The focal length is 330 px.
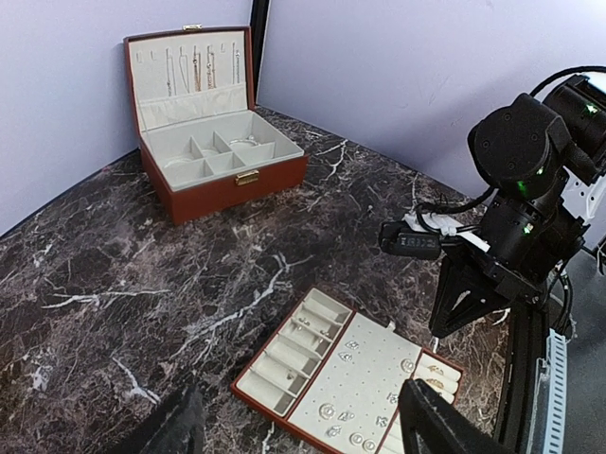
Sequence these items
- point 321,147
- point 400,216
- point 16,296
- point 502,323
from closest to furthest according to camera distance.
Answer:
1. point 16,296
2. point 502,323
3. point 400,216
4. point 321,147

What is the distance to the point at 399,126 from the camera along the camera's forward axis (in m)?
0.70

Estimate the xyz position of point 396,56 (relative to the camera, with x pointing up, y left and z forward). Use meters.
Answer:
(0.371, -0.218, 0.612)

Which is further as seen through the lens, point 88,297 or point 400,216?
point 400,216

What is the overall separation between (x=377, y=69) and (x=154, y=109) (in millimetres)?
476

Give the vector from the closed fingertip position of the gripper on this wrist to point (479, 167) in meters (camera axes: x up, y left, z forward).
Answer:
(0.099, -0.133, 0.118)

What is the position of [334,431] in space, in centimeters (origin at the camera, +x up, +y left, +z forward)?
(-18.6, -3.6, 25.6)

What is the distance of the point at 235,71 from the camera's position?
560mm

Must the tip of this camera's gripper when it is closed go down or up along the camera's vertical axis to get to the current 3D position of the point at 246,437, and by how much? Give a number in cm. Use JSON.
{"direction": "down", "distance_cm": 14.3}

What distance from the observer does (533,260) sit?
0.45m

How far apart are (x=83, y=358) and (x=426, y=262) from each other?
18.64 inches

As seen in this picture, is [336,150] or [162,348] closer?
[162,348]

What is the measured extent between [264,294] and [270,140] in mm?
306

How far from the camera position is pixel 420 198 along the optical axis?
58.7 cm

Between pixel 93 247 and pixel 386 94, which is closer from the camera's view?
pixel 93 247

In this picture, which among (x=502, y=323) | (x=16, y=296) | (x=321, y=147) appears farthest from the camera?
(x=321, y=147)

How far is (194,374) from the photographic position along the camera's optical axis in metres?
0.30

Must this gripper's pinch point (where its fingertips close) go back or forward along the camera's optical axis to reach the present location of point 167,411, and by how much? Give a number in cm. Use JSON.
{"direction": "back", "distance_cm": 2.2}

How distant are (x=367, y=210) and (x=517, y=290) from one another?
0.32 meters

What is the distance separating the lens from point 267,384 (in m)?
0.29

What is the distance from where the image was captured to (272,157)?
1.896 ft

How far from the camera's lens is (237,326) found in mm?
347

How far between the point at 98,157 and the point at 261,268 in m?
0.37

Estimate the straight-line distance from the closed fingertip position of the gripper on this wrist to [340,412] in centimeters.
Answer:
21.9

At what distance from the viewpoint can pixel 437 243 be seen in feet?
0.84

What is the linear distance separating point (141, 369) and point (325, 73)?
0.71 m

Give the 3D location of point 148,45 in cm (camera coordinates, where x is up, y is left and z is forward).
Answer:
(29.8, 24.0, 43.5)
